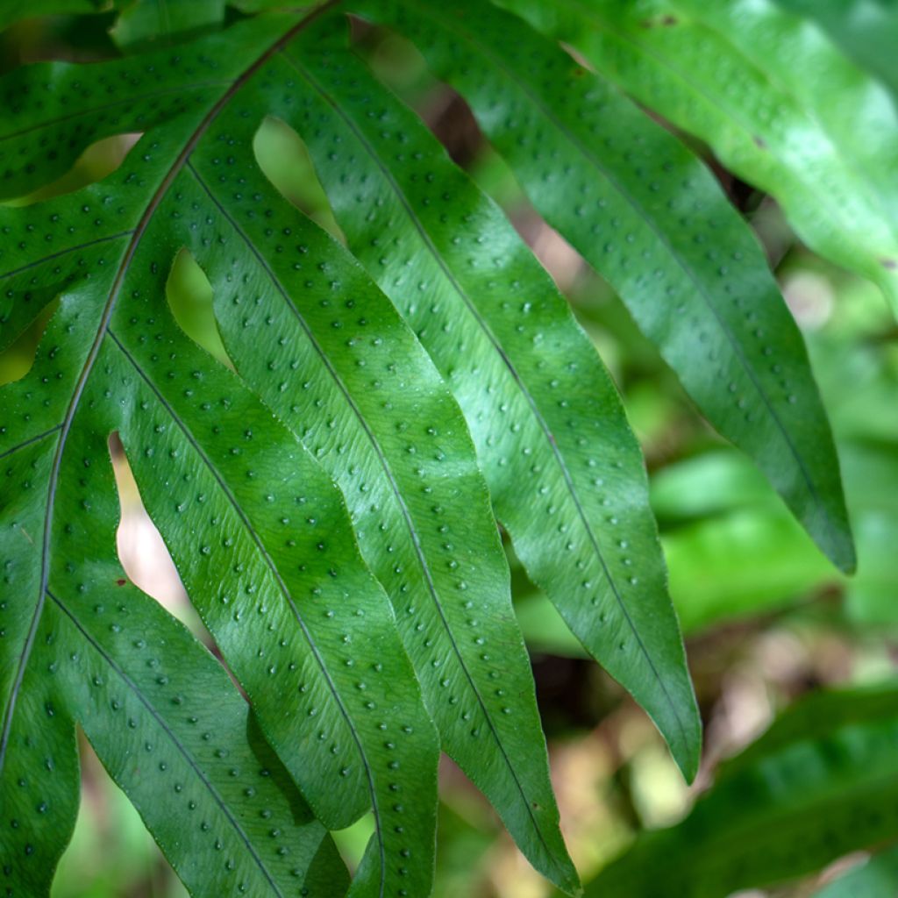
| real distance pixel x=421, y=292 to the narrow pointed leaflet located at x=508, y=373 | 0.02 m. |
| estimated 3D distance, pixel x=468, y=382 to pixel x=230, y=298 | 0.05 m. |
| the narrow pointed leaflet located at x=508, y=373 depth (from camera) | 0.27 m. |
| sensor-to-pixel x=367, y=602 distance | 0.25 m. |
